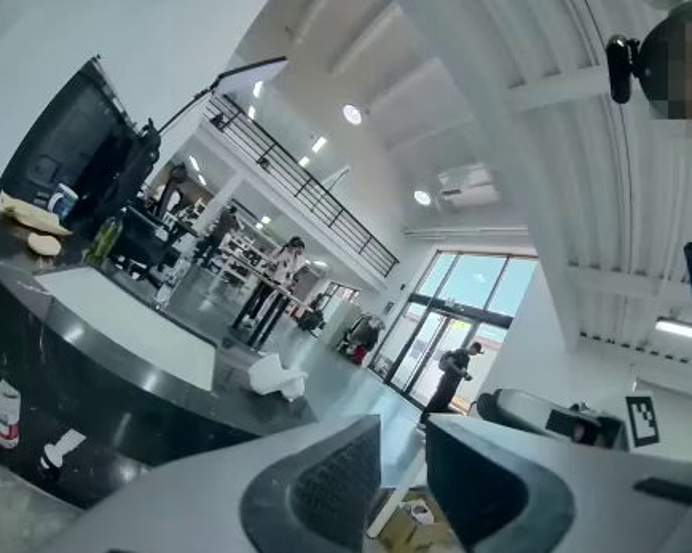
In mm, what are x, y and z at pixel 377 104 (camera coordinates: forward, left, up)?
(5091, -557, 4099)

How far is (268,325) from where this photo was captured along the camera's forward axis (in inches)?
126.01

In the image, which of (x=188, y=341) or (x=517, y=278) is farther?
(x=517, y=278)

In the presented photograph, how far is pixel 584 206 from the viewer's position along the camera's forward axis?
4.666ft

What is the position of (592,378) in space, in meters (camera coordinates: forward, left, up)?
(2.330, -3.802, -1.606)

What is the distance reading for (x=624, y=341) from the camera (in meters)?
2.076

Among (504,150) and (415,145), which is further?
(415,145)

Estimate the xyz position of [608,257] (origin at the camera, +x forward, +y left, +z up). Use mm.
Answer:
(1527, -2582, 259)

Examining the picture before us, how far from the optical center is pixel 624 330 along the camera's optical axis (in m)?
1.960

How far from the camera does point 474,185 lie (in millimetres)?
4945

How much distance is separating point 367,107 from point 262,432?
21.871ft

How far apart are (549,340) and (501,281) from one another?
1921 millimetres

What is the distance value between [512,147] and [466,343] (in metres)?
4.562

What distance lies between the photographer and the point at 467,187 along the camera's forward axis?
5099 mm

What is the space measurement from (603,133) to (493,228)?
14.414 feet

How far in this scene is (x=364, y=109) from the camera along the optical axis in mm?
5430

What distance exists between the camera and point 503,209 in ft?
16.026

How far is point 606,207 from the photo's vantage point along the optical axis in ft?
4.098

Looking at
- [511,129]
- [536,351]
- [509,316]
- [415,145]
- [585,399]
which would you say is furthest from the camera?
[415,145]

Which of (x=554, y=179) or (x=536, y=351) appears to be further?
(x=536, y=351)

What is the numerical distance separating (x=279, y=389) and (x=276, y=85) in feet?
21.831

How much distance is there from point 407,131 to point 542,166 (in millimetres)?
4540

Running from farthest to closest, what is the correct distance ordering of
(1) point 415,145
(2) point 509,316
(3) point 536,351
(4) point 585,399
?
(1) point 415,145 → (2) point 509,316 → (3) point 536,351 → (4) point 585,399
